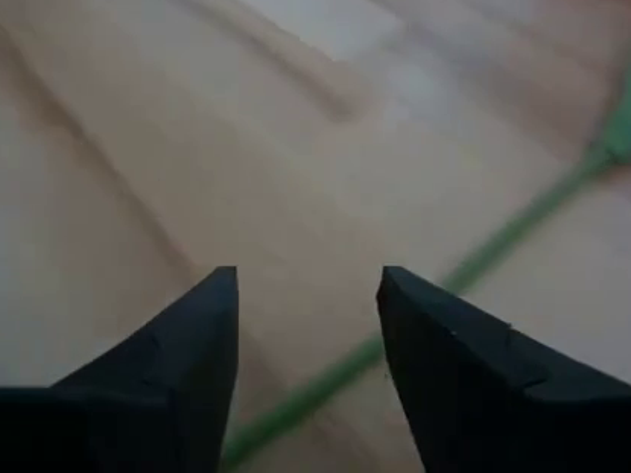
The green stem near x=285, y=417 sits 3 cm from the gripper's fingertips.
